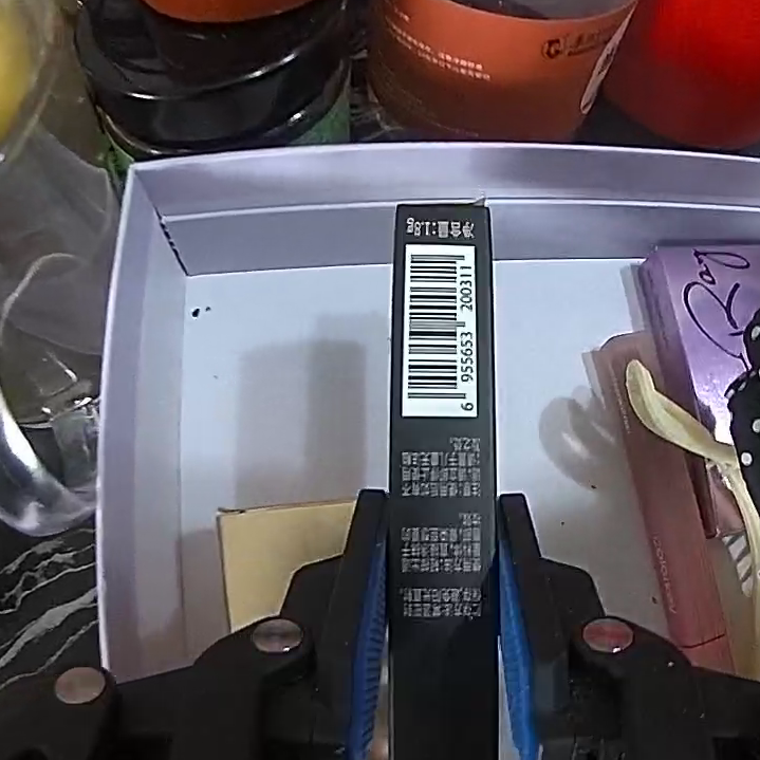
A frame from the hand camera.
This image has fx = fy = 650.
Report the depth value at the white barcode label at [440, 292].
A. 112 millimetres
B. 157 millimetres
A. 112 millimetres
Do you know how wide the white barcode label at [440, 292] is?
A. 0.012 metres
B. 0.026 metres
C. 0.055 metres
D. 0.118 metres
A. 0.012 metres
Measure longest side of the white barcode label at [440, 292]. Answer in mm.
30 millimetres.
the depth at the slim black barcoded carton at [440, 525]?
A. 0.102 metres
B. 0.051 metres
A. 0.102 metres
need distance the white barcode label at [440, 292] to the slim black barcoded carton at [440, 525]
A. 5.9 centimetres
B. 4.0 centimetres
B. 4.0 centimetres
